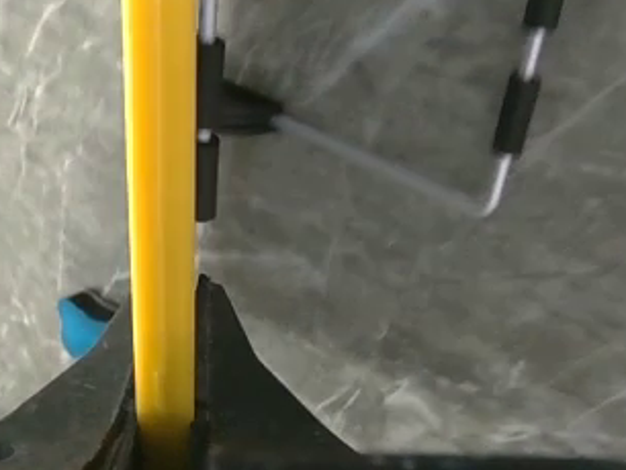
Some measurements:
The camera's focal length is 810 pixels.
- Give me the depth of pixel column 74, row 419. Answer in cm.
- about 8.2 centimetres
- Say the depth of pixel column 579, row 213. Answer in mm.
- about 274 millimetres
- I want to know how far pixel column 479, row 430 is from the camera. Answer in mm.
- about 321 millimetres
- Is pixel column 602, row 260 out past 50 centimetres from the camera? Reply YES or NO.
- NO
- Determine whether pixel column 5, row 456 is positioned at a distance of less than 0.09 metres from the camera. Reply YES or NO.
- YES
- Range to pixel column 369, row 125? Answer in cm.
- about 31.8 centimetres
